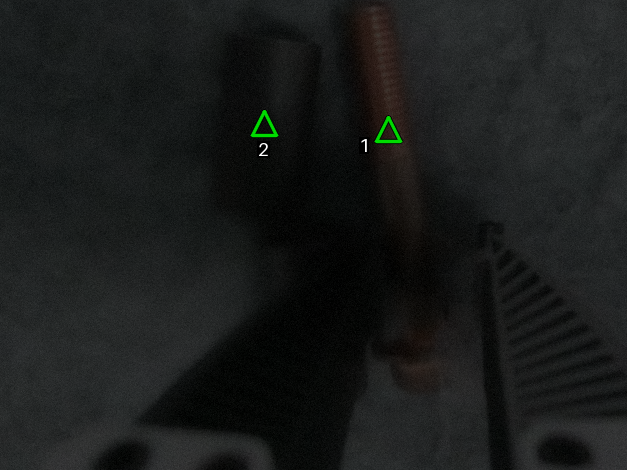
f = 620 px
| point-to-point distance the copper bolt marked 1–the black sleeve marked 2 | 23 mm. |
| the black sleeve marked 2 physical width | 17 mm. |
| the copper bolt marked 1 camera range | 119 mm. |
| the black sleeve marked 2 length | 34 mm. |
